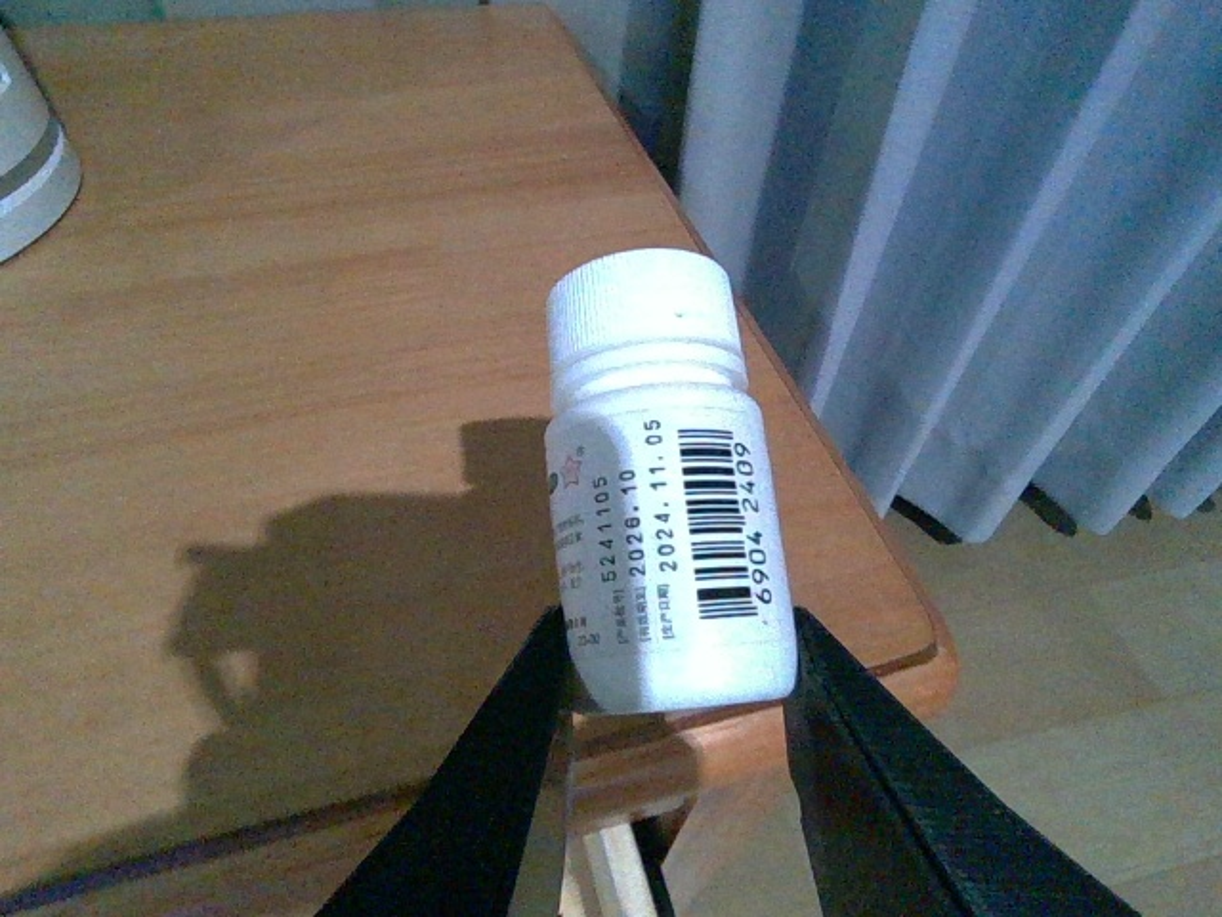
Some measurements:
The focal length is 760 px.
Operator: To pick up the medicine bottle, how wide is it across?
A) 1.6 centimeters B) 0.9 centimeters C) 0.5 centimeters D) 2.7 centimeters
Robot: D
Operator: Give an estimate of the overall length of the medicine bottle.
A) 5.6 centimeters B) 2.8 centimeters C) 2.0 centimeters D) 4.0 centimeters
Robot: A
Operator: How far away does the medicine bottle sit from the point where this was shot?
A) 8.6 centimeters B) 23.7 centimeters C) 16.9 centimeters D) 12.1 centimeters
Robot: A
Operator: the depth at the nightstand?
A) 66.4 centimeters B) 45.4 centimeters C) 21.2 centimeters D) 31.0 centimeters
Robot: C
